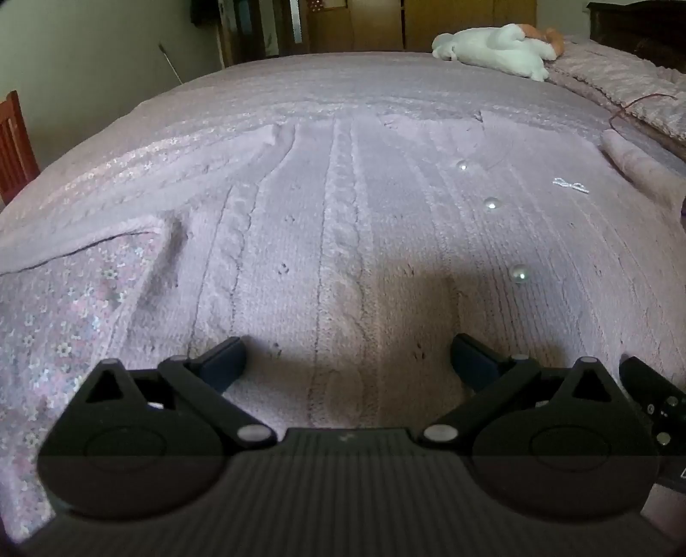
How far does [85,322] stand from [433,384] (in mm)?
206

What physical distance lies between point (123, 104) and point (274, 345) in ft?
7.723

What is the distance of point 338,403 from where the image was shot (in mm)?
121

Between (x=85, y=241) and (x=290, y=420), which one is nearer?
(x=290, y=420)

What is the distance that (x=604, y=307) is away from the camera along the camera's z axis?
141mm

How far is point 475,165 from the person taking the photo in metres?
0.266

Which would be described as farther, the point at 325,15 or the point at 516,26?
the point at 325,15

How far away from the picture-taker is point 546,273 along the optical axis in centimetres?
16.5

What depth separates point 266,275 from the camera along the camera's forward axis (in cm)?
17.7

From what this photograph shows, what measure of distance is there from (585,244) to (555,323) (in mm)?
89

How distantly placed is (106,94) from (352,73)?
183.8cm

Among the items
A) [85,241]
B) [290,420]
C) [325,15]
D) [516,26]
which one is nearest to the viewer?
[290,420]

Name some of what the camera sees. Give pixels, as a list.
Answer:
- lilac cable-knit cardigan (343, 239)
- pinkish floral cover (64, 334)
- red wooden chair (15, 145)

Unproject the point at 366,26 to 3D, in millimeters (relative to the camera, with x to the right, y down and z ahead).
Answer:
(156, -1960, 2069)

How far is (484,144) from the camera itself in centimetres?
30.6

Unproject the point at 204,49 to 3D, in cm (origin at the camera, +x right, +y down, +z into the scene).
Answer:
(-136.1, -207.1, 231.5)

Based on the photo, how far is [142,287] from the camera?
174 mm

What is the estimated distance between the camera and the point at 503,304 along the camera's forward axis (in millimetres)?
152
